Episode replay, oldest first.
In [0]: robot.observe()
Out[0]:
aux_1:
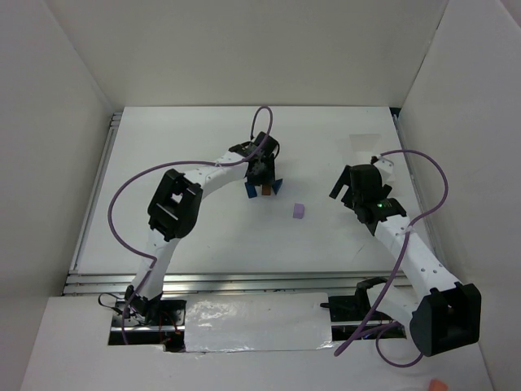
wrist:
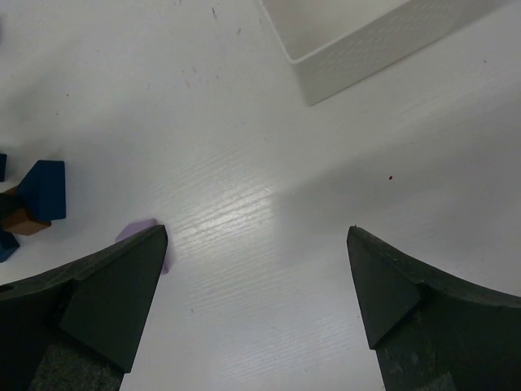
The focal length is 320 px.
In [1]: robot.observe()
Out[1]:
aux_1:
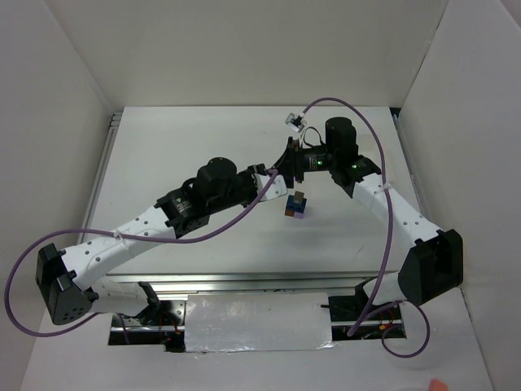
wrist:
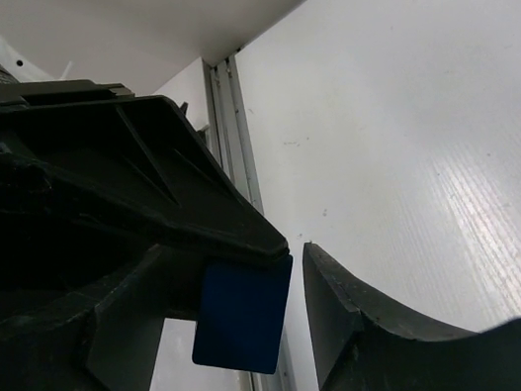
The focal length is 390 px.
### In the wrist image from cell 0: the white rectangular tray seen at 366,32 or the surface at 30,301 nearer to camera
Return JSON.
{"estimate": "surface at 30,301"}

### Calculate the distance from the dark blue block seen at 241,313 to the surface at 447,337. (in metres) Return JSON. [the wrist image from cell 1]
{"estimate_m": 0.076}

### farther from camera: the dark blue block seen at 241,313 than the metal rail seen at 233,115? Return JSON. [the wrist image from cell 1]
{"estimate": false}

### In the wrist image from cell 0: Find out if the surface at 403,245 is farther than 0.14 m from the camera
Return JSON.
{"estimate": true}

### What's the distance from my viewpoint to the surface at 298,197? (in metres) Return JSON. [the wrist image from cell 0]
{"estimate_m": 0.268}

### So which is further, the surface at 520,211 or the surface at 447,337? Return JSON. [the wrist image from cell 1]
{"estimate": "surface at 520,211"}

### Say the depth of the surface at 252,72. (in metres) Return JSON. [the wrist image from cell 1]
{"estimate_m": 0.668}

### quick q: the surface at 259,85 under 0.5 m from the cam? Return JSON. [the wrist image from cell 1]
{"estimate": false}

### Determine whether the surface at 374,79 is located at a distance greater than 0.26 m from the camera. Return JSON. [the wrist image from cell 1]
{"estimate": true}

